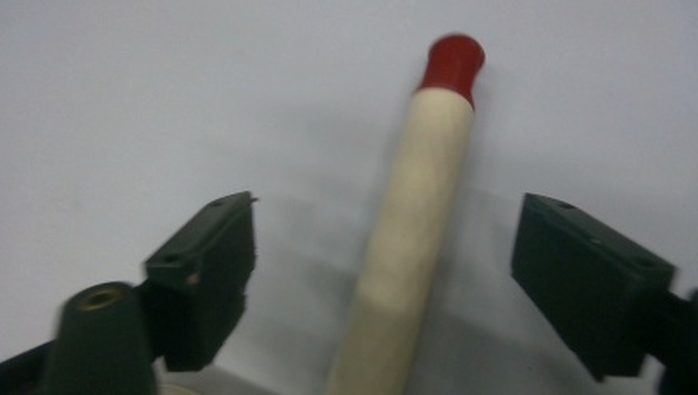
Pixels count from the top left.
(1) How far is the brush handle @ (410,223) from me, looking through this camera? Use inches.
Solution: 4.2in
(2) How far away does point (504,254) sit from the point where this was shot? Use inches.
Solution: 4.6in
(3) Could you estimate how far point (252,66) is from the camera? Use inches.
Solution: 6.5in
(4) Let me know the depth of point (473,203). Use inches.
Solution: 5.0in
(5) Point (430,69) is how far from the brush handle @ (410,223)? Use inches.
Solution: 2.2in
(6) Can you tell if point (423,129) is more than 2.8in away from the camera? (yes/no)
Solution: yes
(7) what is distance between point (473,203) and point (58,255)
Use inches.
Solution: 6.1in
